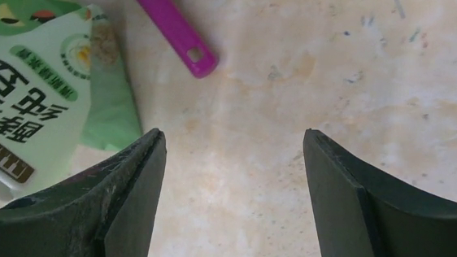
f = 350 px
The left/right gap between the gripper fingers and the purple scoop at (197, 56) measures 4 centimeters to the left.
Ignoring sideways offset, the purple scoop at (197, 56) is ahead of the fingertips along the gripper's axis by 12 centimeters.
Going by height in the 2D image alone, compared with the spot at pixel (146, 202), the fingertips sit higher.
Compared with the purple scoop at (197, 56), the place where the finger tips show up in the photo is lower.
